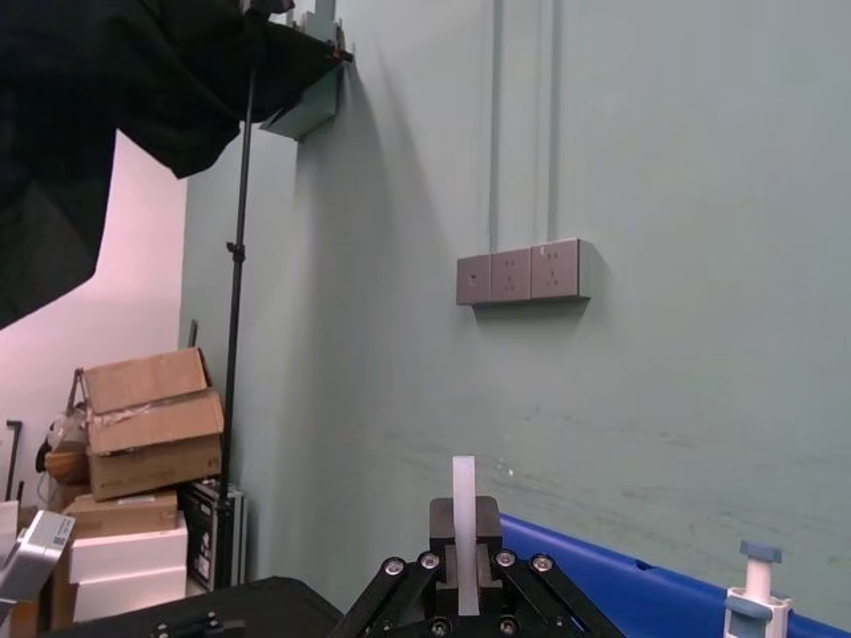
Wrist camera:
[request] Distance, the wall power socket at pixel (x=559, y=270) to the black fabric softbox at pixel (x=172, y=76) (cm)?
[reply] 90.1 centimeters
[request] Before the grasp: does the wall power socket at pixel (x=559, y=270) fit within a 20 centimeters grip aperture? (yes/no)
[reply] Yes
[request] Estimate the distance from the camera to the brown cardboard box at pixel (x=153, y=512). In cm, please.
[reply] 165.4 centimeters
